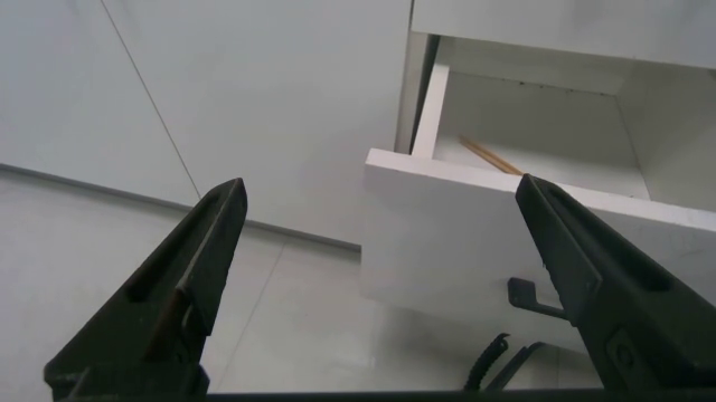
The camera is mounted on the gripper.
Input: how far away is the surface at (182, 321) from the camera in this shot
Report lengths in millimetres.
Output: 81 millimetres or so.
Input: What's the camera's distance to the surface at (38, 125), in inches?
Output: About 25.0 inches.
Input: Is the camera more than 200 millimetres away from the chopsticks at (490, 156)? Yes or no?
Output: Yes.
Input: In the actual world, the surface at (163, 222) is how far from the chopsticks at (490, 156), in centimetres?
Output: Best guess: 69.6 centimetres.
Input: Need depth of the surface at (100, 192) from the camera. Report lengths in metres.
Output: The depth is 0.861 metres.
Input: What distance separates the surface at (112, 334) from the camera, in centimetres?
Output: I'd say 7.0 centimetres.
